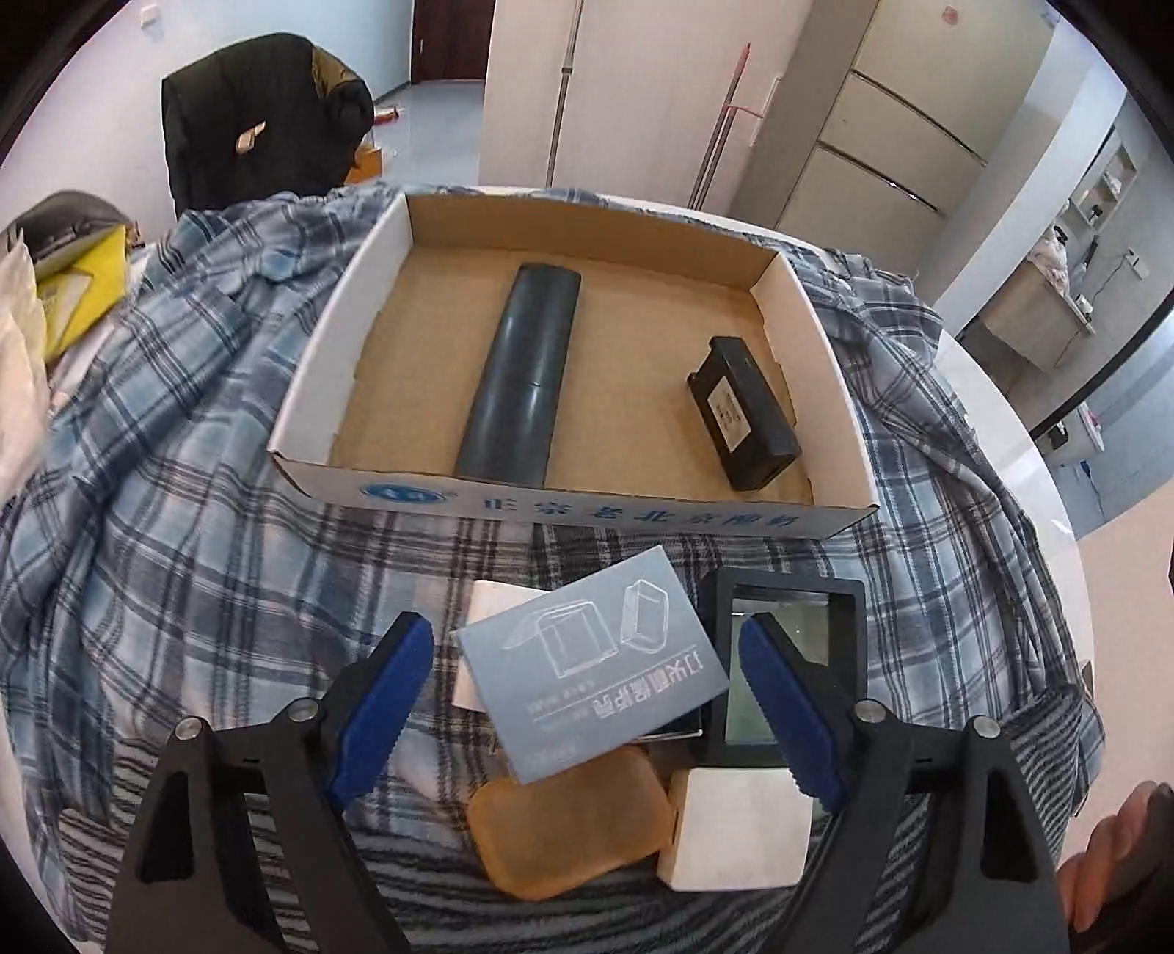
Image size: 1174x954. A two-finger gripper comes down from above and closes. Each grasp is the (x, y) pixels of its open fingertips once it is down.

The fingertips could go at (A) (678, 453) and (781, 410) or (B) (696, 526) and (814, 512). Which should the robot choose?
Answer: A

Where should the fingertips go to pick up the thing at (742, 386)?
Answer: [[686, 356], [775, 500]]

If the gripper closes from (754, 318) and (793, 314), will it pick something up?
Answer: Yes

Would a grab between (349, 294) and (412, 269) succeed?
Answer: No

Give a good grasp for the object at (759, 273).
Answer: [[558, 481], [558, 567]]

